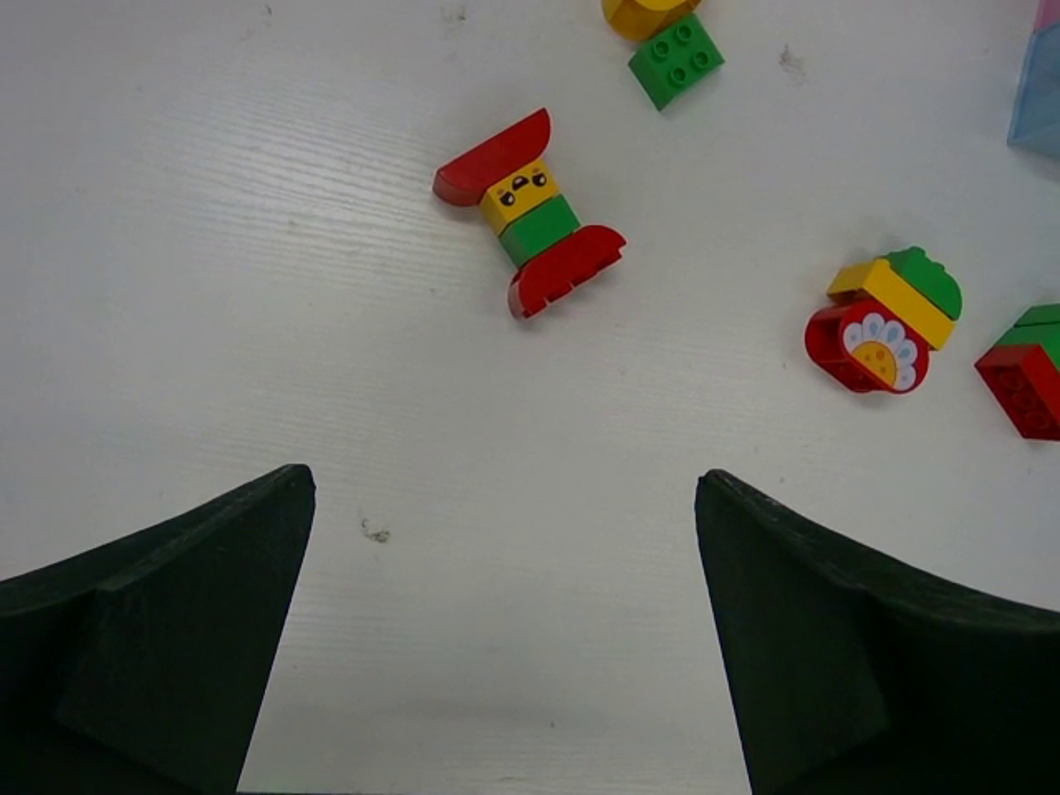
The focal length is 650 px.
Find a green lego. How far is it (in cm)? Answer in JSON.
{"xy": [911, 264], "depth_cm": 36.0}
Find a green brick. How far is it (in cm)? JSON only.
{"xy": [671, 62], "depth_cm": 34.0}
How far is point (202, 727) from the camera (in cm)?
10.0
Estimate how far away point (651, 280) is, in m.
0.361
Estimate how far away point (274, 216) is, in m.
0.320
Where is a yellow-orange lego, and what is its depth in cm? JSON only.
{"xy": [532, 186], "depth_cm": 31.4}
